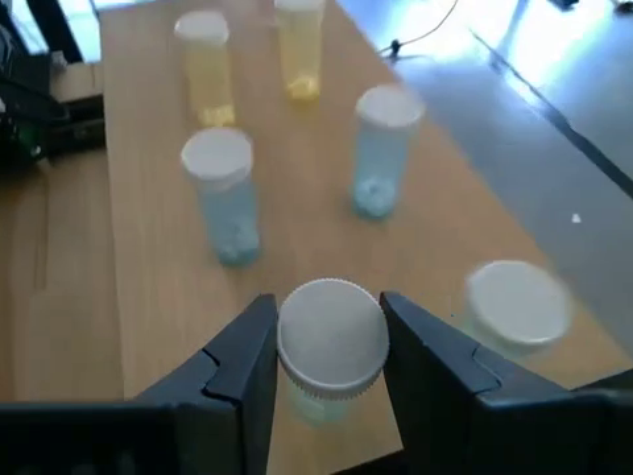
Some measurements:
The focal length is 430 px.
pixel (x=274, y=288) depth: 19 centimetres.
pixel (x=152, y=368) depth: 17 centimetres.
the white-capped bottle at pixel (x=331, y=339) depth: 10 centimetres.
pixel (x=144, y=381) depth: 16 centimetres.
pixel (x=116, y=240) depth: 20 centimetres.
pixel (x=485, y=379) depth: 7 centimetres.
